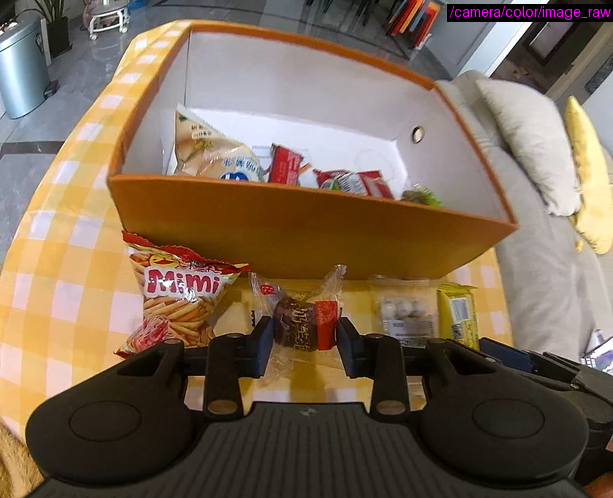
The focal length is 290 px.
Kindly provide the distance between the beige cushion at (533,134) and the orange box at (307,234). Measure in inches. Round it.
roughly 28 inches
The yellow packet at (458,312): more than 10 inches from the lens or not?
No
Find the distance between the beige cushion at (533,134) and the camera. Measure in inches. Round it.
Close to 20 inches.
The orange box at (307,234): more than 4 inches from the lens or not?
Yes
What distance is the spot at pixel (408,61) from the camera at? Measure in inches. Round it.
About 71 inches from the camera.
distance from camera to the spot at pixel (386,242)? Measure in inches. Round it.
Depth: 8 inches.
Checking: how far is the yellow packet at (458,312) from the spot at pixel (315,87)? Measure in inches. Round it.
About 11 inches, straight-line.
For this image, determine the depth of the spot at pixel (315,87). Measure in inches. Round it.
11 inches.
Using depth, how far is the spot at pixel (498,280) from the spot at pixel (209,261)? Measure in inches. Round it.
I get 14 inches.
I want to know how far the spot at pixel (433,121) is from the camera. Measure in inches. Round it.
Close to 12 inches.
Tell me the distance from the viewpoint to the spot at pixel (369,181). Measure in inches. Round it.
Estimated at 11 inches.
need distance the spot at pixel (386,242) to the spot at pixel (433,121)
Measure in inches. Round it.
Around 8 inches.
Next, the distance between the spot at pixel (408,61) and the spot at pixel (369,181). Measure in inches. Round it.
They're about 89 inches apart.
